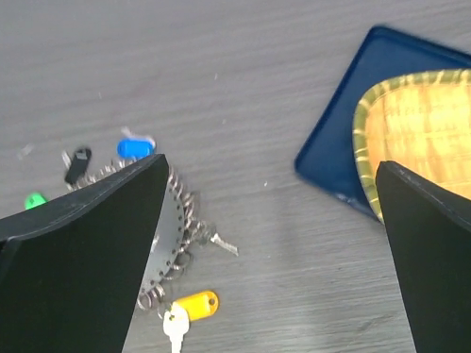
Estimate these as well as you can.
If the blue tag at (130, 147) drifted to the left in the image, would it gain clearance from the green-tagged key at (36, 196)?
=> No.
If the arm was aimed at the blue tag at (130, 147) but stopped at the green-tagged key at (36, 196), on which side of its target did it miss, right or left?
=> Left.
